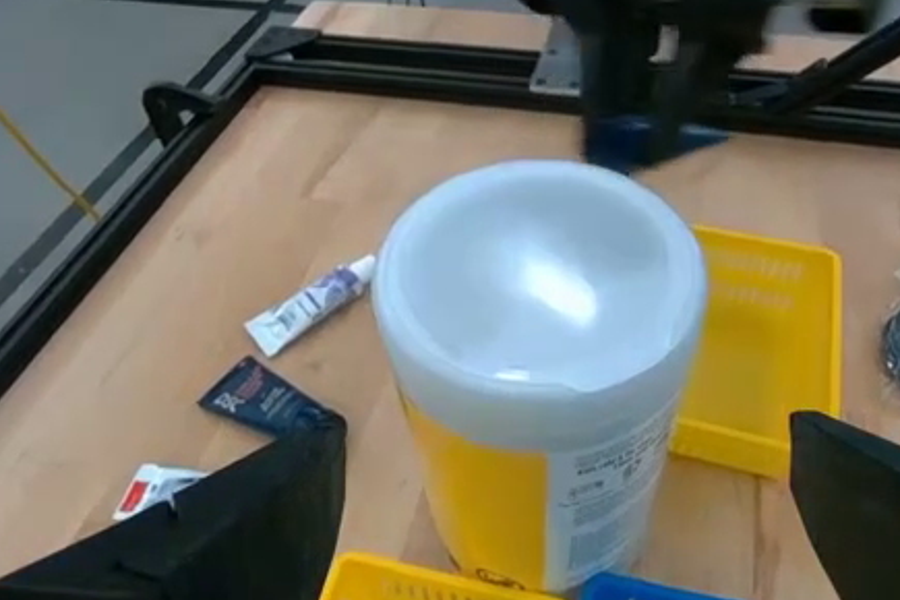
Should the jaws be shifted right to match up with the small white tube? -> no
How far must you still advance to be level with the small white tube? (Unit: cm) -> around 34.0 centimetres
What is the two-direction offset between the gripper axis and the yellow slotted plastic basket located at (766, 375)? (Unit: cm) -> 16.0 centimetres to the right; 12.6 centimetres down
